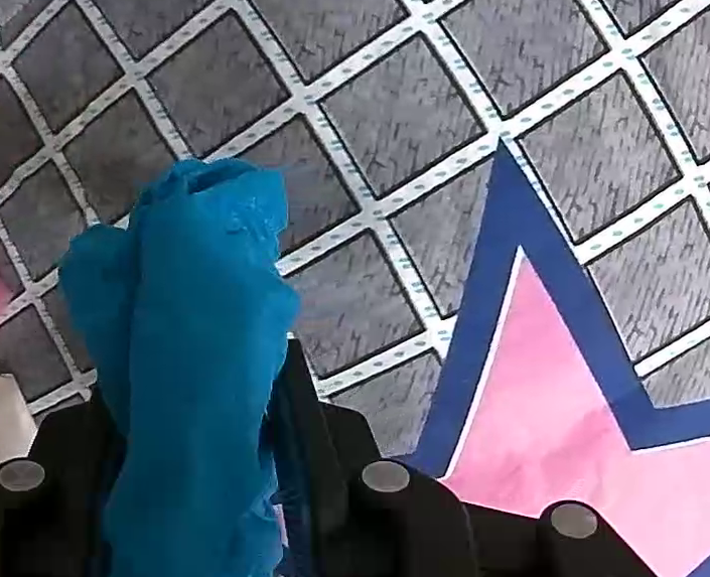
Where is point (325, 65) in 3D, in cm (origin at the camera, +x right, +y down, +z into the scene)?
(-0.7, -6.4, 17.2)

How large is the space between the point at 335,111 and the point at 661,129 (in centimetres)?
9.5

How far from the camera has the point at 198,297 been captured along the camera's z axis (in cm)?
10.0

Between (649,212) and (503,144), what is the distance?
4.6 cm

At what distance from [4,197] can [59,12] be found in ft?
0.245

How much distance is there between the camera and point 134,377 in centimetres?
9.7

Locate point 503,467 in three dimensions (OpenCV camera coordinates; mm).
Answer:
(47, 55, 183)

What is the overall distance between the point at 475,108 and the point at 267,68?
6.3cm

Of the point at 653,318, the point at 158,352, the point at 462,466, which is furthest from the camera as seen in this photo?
the point at 462,466

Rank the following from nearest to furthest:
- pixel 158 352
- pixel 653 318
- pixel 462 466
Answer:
pixel 158 352, pixel 653 318, pixel 462 466

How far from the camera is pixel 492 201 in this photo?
17.0cm

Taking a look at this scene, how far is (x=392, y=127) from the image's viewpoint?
172 mm

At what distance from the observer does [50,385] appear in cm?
22.1

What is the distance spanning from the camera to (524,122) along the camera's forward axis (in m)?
0.163

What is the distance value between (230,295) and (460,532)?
53 mm

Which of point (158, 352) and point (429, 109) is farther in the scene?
point (429, 109)

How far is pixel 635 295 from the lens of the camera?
0.164 metres

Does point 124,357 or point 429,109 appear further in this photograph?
point 429,109

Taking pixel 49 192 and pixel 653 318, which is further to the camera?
pixel 49 192

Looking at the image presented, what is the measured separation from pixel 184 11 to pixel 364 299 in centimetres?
10.5

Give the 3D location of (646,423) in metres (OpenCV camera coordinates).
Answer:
(0.089, 0.042, 0.170)

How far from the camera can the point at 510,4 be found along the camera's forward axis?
156mm

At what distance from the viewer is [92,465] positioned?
8.6 cm
